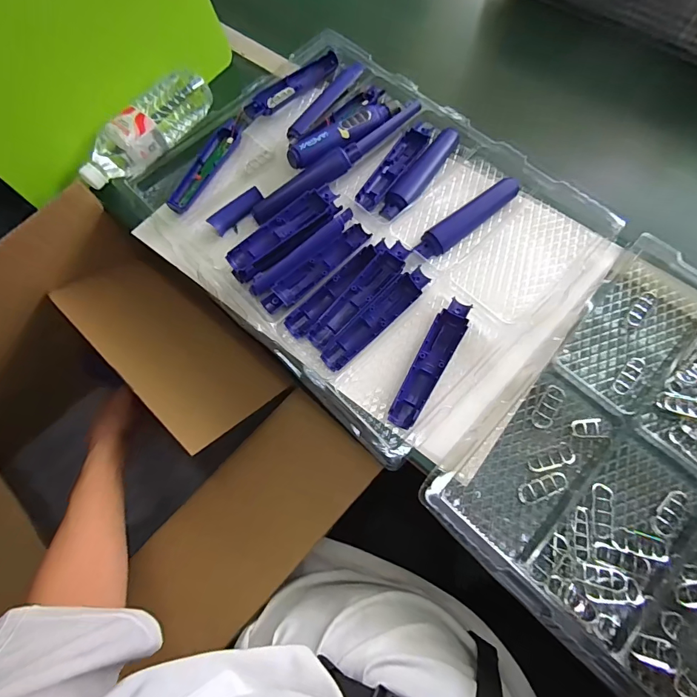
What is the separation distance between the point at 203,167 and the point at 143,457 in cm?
49.5

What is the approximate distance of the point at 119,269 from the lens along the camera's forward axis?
0.64 metres

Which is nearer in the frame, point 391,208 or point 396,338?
point 396,338

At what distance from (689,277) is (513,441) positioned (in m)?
0.30

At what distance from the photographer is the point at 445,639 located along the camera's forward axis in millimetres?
448

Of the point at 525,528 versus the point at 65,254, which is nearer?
the point at 525,528

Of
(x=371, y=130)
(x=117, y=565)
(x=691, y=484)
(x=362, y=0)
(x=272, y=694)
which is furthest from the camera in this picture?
(x=362, y=0)

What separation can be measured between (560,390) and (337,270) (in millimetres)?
301

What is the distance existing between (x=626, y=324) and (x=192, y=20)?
76.3 cm

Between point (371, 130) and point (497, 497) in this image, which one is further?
point (371, 130)

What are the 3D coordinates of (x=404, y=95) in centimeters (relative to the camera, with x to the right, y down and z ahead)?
(8.6, -38.6, 62.3)

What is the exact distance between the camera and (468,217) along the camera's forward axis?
545 mm

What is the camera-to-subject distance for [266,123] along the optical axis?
628mm

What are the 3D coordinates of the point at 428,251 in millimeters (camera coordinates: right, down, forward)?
(106, -128, 537)

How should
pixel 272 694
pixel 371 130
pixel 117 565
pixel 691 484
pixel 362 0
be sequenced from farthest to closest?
pixel 362 0
pixel 371 130
pixel 117 565
pixel 691 484
pixel 272 694

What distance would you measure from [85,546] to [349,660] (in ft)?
1.08

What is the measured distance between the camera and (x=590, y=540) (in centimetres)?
41.2

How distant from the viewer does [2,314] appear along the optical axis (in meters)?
0.58

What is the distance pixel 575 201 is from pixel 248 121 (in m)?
0.48

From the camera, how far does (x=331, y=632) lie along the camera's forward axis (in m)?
0.42

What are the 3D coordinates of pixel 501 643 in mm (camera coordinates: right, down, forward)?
(191, 366, 512)

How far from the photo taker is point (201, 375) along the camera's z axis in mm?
693

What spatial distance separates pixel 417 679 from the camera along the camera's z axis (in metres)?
0.38
